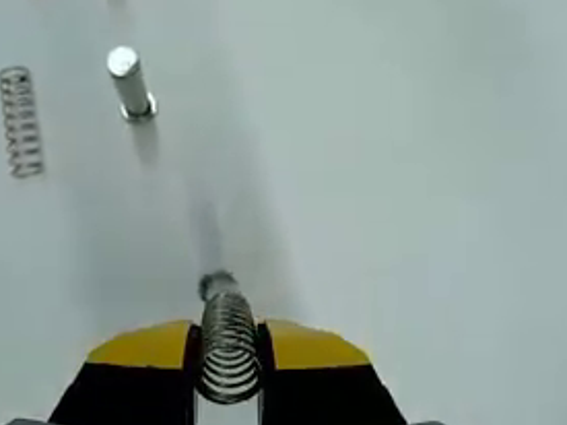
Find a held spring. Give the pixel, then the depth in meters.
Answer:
(227,355), 0.112 meters

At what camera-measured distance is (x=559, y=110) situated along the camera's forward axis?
25.1 cm

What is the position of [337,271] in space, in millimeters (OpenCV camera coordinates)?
(26, 28, 207)

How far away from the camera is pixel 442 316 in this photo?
0.718ft

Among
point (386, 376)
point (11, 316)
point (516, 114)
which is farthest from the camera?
point (516, 114)

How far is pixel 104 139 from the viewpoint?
187 millimetres

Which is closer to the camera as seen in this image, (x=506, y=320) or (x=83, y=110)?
(x=83, y=110)

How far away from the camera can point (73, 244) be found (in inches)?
7.14

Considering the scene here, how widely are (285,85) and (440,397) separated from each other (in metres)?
0.186

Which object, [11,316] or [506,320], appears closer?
[11,316]

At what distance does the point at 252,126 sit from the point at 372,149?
0.061m

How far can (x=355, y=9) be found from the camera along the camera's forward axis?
0.724 ft

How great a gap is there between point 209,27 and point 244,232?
10.2 cm

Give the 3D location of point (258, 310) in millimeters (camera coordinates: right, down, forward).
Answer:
(-10, 45, 198)

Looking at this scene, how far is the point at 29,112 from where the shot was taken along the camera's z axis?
0.179 m

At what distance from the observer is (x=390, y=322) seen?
21.2 cm

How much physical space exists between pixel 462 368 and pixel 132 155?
20.6 cm

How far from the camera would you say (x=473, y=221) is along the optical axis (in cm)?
22.7
